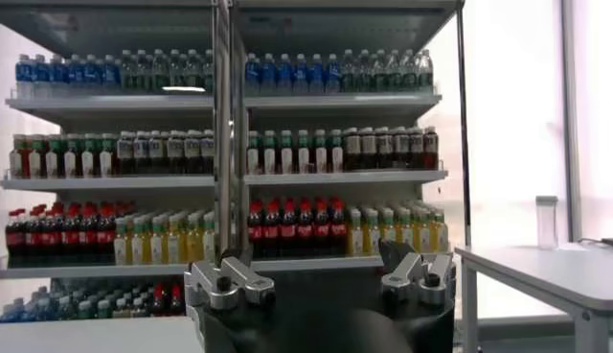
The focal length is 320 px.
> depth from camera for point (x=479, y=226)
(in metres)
Approximately 1.926 metres.
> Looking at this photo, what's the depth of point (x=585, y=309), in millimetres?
About 660 millimetres.
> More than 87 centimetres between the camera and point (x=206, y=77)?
yes
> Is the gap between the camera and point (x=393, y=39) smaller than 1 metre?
no
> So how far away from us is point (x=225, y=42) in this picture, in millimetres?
Close to 1220 millimetres.
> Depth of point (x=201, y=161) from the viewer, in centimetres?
Depth: 136.1 centimetres.
